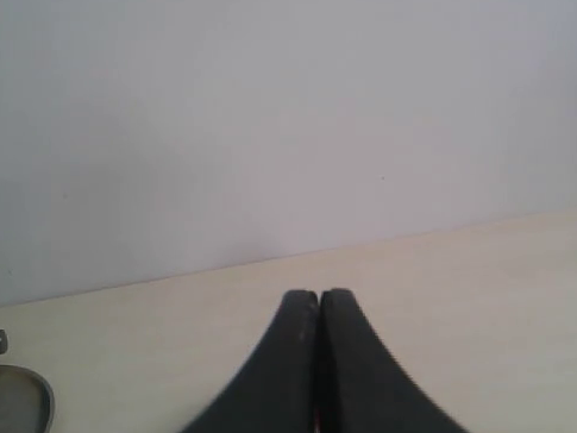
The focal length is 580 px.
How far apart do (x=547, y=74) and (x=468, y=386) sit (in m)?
0.34

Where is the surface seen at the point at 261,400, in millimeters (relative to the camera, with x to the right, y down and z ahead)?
(-3, 24, 79)

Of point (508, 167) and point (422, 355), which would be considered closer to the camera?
point (422, 355)

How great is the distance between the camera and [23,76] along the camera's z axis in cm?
55.9

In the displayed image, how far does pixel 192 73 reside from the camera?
565mm

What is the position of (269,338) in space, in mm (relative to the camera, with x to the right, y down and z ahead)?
(-3, 19, 96)

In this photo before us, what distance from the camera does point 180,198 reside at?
2.076 feet

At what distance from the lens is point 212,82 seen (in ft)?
1.87

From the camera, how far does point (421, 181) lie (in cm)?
64.2

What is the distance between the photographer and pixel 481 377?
1.480 ft

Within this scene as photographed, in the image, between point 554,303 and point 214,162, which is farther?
point 214,162

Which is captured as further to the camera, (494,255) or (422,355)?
(494,255)

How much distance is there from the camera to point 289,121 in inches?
23.50

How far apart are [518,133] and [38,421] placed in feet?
1.72

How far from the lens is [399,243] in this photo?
2.213 feet

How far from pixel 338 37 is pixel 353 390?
1.692 feet

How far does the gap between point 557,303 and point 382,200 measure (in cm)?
20.9

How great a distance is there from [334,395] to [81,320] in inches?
23.33

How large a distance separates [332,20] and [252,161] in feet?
0.55

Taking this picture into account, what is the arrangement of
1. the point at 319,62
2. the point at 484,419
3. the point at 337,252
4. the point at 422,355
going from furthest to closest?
the point at 337,252 > the point at 319,62 > the point at 422,355 > the point at 484,419

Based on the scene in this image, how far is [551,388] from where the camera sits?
430 mm

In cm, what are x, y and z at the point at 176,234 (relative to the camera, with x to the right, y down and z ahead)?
(-12.2, 2.0, 65.5)

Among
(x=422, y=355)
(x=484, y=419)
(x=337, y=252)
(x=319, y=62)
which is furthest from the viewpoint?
(x=337, y=252)
